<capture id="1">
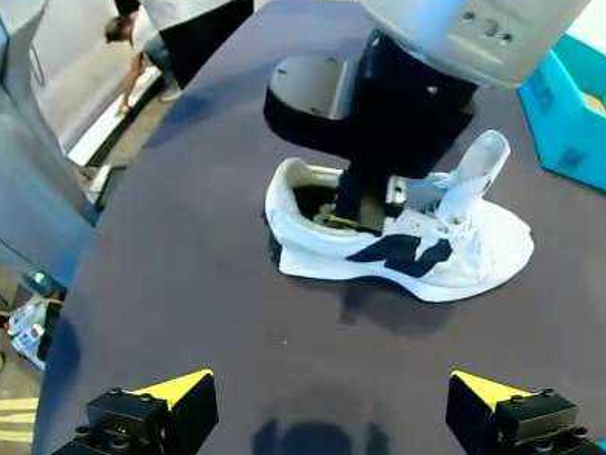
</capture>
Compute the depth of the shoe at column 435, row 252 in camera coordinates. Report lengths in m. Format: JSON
{"answer_m": 0.281}
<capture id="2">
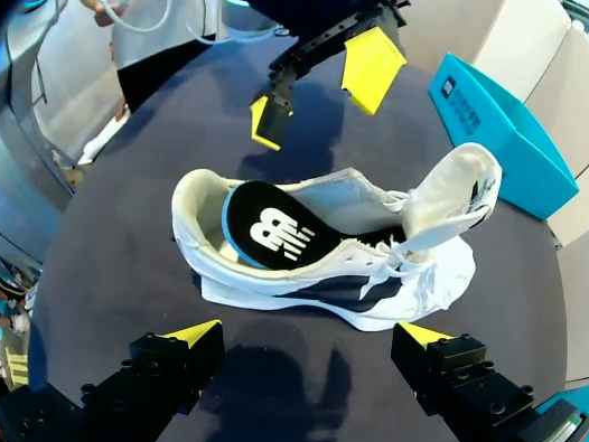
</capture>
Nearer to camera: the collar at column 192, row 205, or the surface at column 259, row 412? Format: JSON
{"answer": "collar at column 192, row 205"}
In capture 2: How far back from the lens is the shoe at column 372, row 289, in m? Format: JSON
{"answer_m": 0.164}
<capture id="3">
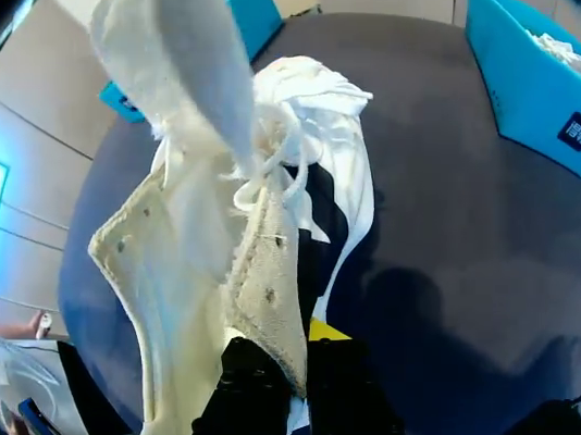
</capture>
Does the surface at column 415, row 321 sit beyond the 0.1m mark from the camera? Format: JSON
{"answer": true}
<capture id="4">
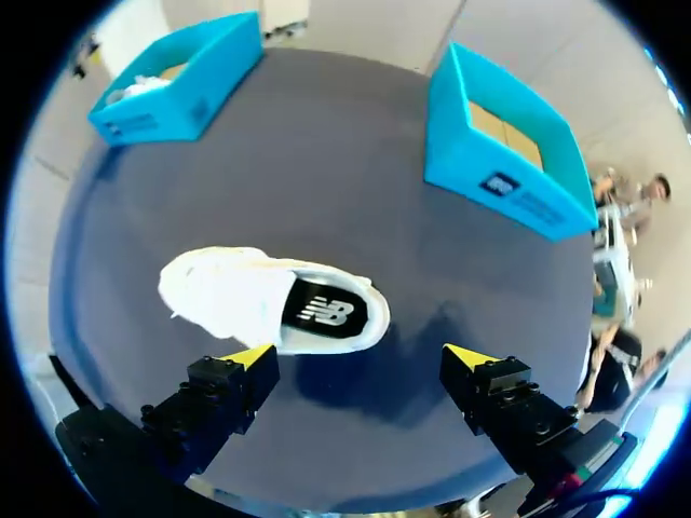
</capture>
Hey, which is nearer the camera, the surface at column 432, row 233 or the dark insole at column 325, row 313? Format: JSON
{"answer": "dark insole at column 325, row 313"}
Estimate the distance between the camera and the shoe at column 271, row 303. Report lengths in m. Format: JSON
{"answer_m": 0.167}
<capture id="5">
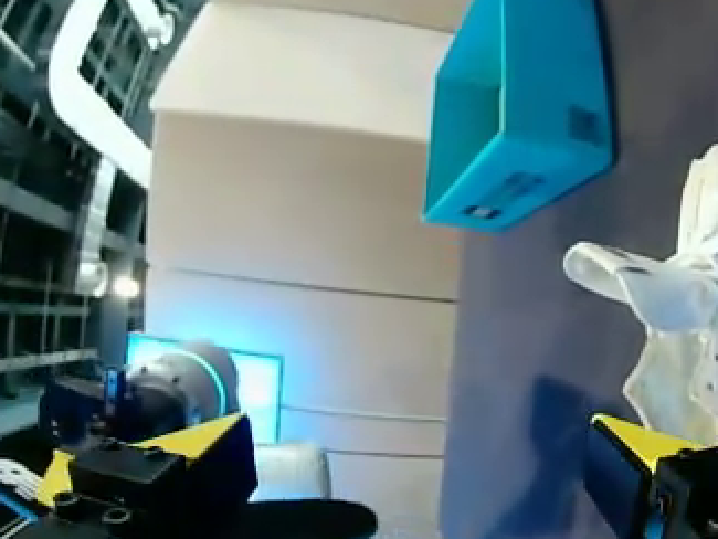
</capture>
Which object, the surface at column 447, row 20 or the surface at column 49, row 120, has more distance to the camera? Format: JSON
{"answer": "surface at column 49, row 120"}
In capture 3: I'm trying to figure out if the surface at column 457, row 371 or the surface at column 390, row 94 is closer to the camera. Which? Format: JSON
{"answer": "surface at column 457, row 371"}
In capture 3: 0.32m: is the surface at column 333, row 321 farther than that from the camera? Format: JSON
{"answer": false}
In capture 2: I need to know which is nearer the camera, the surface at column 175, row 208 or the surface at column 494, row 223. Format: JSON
{"answer": "surface at column 175, row 208"}
